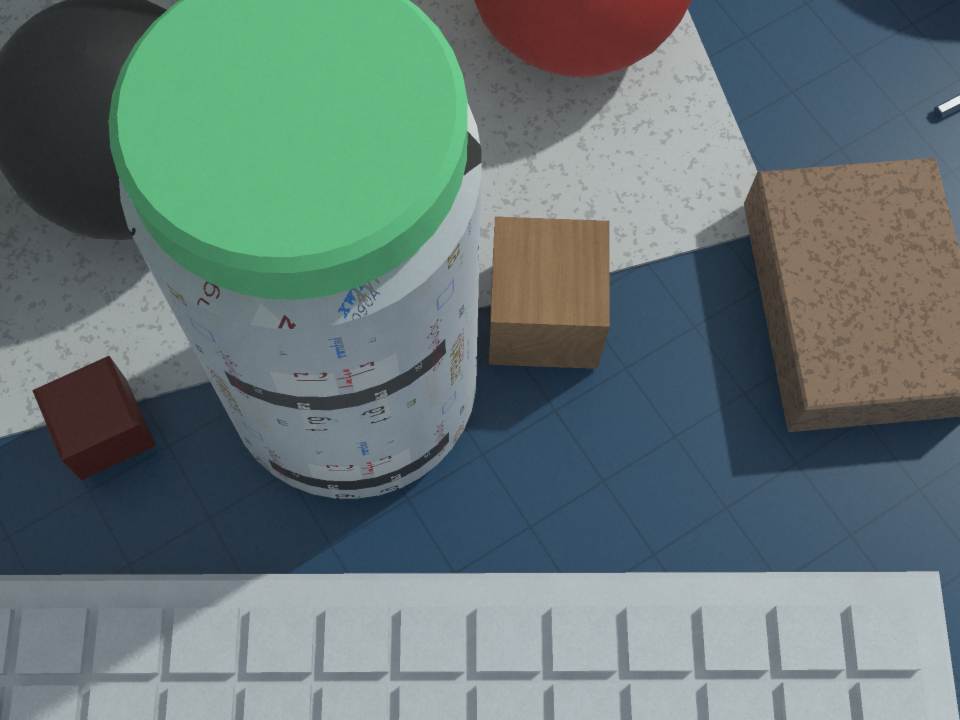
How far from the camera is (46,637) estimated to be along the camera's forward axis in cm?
31.6

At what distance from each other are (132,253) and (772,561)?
20.2 cm

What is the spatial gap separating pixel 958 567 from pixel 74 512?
0.240 m

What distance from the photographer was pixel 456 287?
25.3 cm

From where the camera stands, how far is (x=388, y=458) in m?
0.313

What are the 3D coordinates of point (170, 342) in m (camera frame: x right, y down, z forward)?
(-0.088, -0.005, 0.361)

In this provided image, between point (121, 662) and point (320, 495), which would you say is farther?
point (320, 495)

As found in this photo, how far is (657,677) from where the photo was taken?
1.039ft

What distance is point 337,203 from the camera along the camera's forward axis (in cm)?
21.6

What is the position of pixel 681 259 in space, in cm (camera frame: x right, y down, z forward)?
(6.0, -3.0, 37.4)

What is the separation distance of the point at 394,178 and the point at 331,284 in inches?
0.84

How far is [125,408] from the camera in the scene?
1.087 feet

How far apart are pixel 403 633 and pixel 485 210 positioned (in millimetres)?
130

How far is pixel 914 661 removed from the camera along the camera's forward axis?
0.316m

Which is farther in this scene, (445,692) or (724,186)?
(724,186)

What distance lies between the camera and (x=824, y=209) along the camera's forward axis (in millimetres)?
356

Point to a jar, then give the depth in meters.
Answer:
[312, 226], 0.214 meters

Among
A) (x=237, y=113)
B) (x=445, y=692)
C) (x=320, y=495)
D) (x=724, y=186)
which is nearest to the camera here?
(x=237, y=113)
